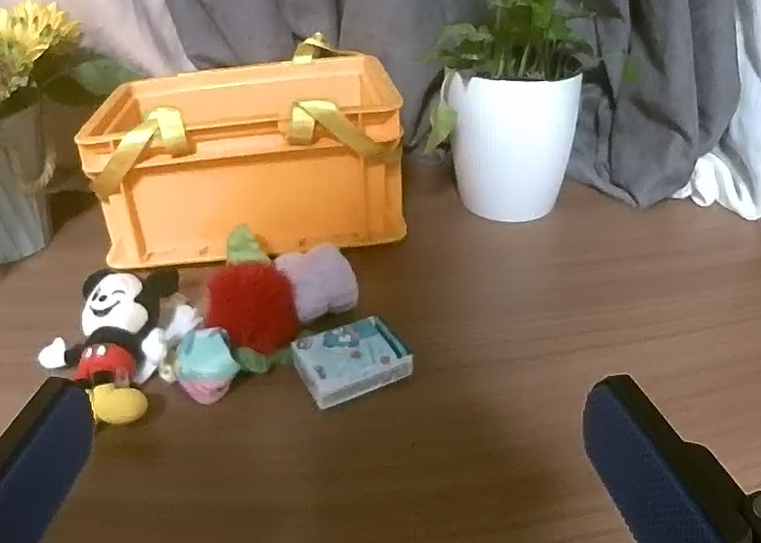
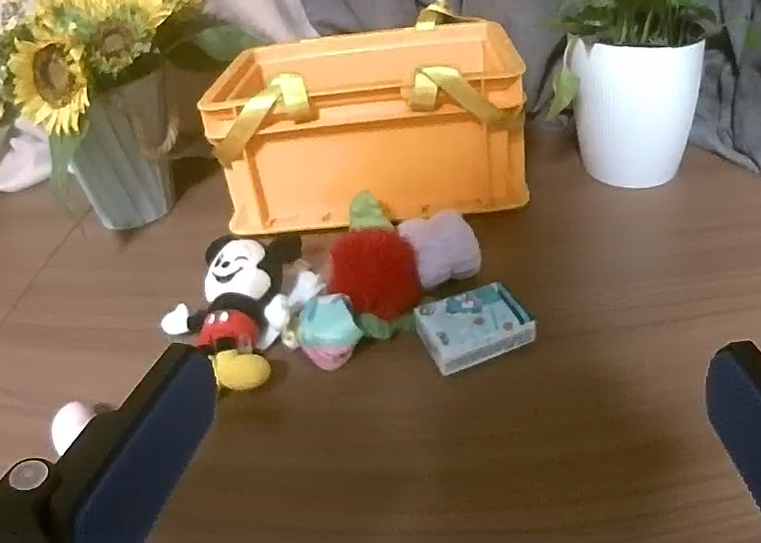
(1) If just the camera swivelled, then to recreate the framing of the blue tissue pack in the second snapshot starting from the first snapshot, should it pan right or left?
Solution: Left
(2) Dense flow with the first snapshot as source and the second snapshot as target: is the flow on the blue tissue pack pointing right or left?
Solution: Right
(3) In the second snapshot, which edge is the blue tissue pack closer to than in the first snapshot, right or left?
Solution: Right
